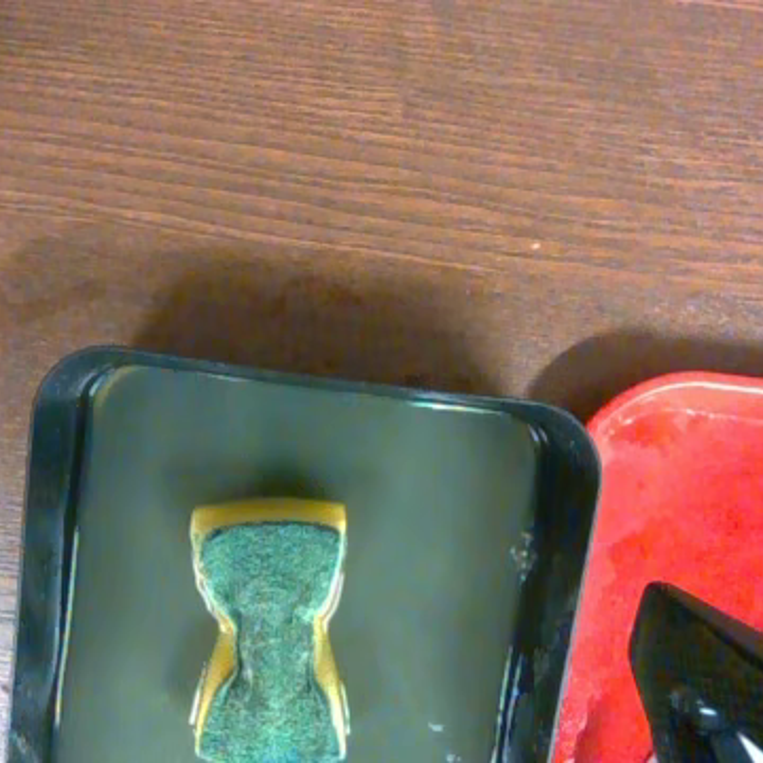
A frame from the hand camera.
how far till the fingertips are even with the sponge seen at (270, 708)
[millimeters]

Around 98 mm.

